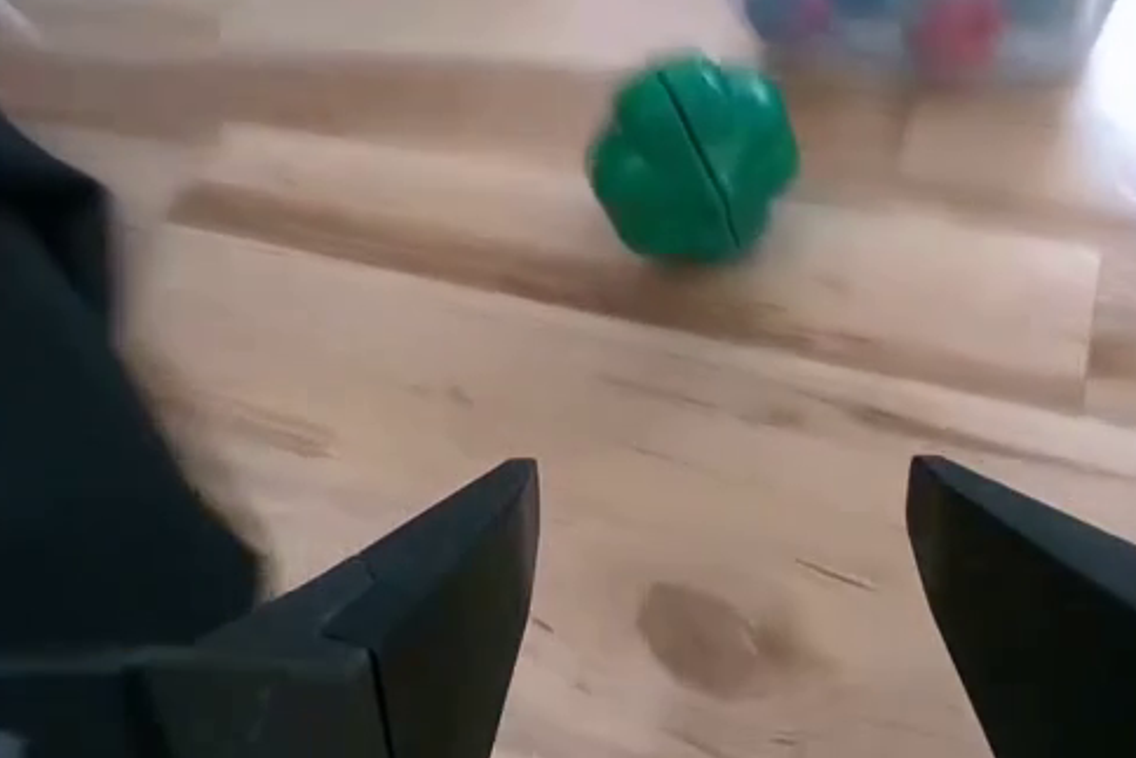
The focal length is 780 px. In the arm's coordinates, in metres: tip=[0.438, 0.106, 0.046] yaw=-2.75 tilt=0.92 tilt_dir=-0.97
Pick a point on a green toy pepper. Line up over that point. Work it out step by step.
Green toy pepper: at (693, 158)
Going straight down, the gripper lands at: (780, 587)
Offset right in the image: about -0.006 m
Offset up in the image: about 0.082 m
Image right, in the arm's axes = (cos(yaw), sin(yaw)) = (cos(-2.75), sin(-2.75)) = (-0.924, -0.382)
Image up, in the arm's axes = (-sin(yaw), cos(yaw)) = (0.382, -0.924)
Move = offset right * image right + offset up * image up = -0.006 * (-0.924, -0.382) + 0.082 * (0.382, -0.924) = (0.037, -0.073) m
New position = tip + move = (0.438, 0.106) + (0.037, -0.073) = (0.475, 0.033) m
Distance to move = sqrt(0.037^2 + (-0.073)^2) = 0.082 m
Lined up before moving (within 0.02 m)? 0.082 >= 0.02, so no
